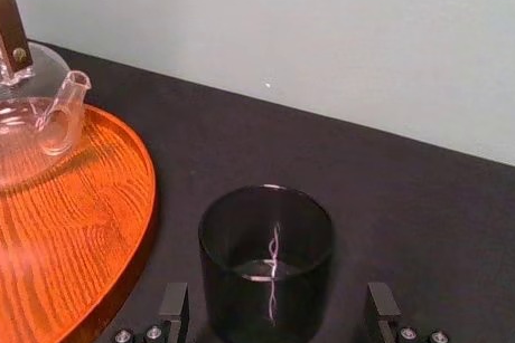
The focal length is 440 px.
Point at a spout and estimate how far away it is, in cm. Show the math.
Position in the image: (62, 121)
Edges: (47, 109), (83, 116)
Size in pixels = √((83 - 47)² + (116 - 109)²) = 37 px
True size ≈ 2.4 cm
Distance = focal length · true size / size in pixels = 440 · 2.4 / 37 = 28.5 cm
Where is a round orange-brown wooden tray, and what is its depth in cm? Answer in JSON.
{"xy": [17, 275], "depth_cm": 25.3}
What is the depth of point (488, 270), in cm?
26.4
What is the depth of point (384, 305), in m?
0.164
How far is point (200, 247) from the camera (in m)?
0.205
